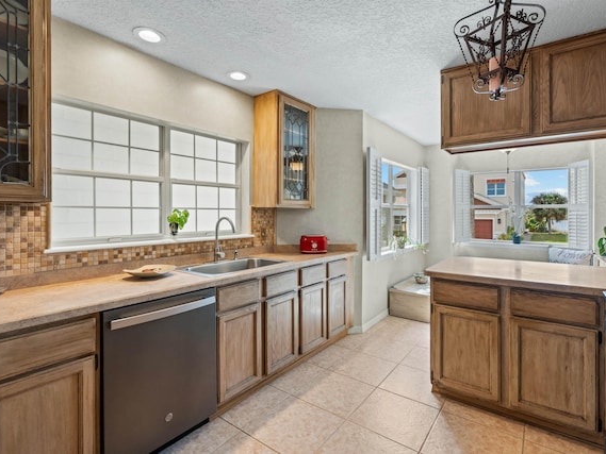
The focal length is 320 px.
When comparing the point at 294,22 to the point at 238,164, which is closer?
the point at 294,22

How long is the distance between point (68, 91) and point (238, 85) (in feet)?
4.54

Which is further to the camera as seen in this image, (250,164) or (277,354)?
(250,164)

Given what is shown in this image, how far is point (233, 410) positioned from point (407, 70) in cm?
298

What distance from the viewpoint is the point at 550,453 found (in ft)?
5.81

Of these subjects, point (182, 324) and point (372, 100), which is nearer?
point (182, 324)

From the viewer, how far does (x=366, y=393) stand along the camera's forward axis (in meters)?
2.43

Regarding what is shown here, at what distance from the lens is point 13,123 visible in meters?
1.62

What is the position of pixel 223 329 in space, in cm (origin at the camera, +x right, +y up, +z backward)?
(-54, -69, -219)

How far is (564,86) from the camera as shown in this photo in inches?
85.7

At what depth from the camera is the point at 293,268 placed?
2.75m

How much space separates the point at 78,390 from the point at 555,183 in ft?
19.0

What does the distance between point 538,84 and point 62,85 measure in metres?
3.20

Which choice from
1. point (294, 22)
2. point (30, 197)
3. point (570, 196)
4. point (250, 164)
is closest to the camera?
point (30, 197)

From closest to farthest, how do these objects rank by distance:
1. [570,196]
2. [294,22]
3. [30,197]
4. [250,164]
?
[30,197]
[294,22]
[250,164]
[570,196]

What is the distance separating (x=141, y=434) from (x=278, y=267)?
1340 millimetres

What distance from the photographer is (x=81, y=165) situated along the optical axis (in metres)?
2.26

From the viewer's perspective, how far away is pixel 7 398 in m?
1.35

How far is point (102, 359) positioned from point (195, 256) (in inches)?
48.5

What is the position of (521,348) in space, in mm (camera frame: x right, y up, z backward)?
(1379, -766, -2001)

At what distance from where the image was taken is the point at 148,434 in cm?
177

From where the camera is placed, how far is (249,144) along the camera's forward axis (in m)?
3.31

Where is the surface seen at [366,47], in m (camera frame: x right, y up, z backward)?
(0.47, 1.31, -2.34)
